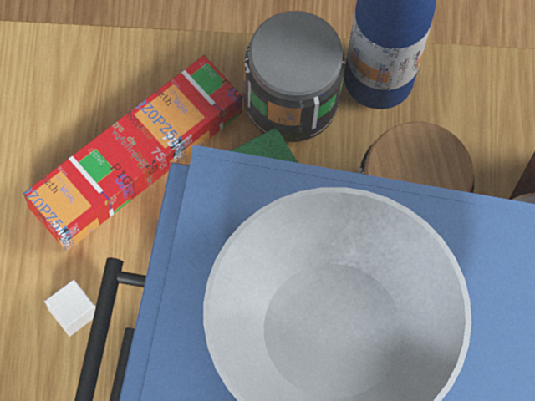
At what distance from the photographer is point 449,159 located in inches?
42.46

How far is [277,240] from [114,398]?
0.291m

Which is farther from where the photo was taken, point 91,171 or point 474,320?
point 91,171

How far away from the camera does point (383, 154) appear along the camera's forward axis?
1.079 m

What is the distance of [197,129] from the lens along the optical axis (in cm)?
115.1

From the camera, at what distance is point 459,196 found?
0.811m

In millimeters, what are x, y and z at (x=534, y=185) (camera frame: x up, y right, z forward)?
(12, 206, 1099)

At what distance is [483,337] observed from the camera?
30.85 inches

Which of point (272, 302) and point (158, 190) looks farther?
point (158, 190)

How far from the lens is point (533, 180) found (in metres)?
1.095

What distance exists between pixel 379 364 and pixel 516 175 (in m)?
0.450

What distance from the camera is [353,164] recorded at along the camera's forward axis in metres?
1.183

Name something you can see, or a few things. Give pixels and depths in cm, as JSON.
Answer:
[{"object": "cube", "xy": [71, 307], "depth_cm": 110.6}, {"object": "bowl", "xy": [337, 302], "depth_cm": 78.4}]

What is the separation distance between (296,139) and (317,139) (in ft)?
0.073

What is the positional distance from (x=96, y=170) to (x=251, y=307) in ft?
1.285

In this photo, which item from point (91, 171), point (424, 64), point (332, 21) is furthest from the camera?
point (332, 21)

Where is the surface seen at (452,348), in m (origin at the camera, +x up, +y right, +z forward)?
(-0.078, 0.097, 0.748)

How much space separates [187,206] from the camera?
0.805 meters
